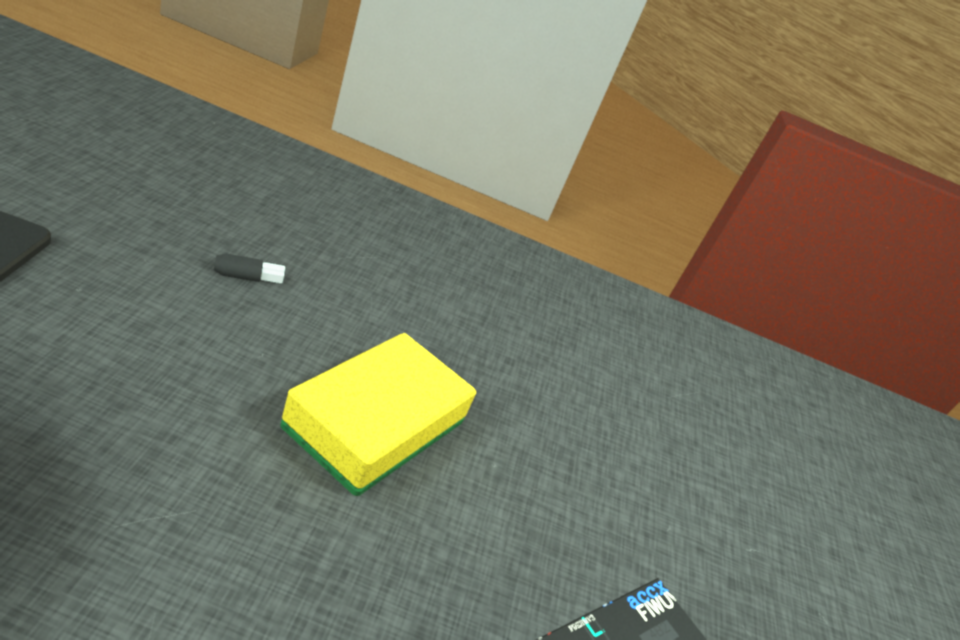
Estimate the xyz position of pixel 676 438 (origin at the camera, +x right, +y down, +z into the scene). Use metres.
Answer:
(0.143, 0.086, 0.539)

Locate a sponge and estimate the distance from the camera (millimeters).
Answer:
[376, 411], 417 millimeters

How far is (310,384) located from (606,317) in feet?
0.997

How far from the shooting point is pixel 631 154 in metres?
3.472

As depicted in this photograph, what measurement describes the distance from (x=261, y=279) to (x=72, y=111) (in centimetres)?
25.1

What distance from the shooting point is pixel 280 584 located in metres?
0.351

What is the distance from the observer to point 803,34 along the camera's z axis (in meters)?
3.417

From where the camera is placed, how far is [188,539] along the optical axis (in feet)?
1.158

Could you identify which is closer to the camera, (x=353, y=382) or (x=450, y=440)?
(x=353, y=382)

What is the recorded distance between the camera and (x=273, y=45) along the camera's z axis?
2.878 metres

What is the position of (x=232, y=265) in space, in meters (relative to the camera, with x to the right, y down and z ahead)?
(-0.169, -0.037, 0.507)

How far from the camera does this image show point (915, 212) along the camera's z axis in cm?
120.4

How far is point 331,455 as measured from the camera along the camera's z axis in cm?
40.3

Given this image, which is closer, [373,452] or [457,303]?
[373,452]

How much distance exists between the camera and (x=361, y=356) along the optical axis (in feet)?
1.474

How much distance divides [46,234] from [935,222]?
125.7cm

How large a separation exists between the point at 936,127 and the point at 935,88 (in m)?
0.156
